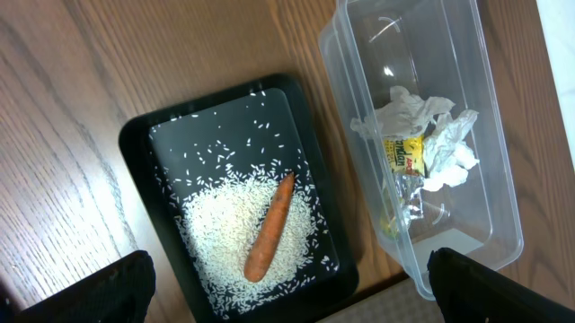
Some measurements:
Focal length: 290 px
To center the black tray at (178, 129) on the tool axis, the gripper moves 4.8 inches left and 1.4 inches down.
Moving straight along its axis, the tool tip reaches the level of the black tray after 9.1 inches.
